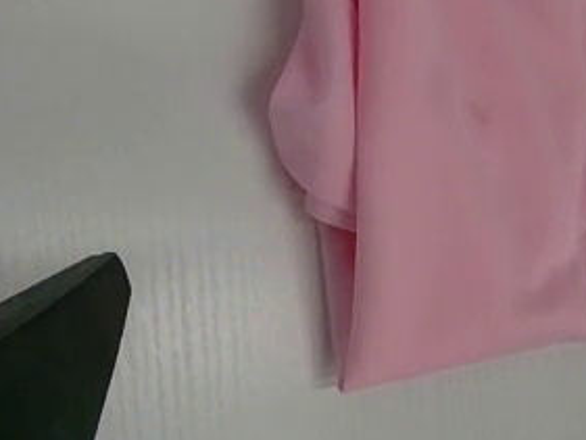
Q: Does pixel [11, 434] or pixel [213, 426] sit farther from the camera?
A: pixel [213, 426]
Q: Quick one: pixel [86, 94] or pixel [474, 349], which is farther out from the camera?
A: pixel [474, 349]
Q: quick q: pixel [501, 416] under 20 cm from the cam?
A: no
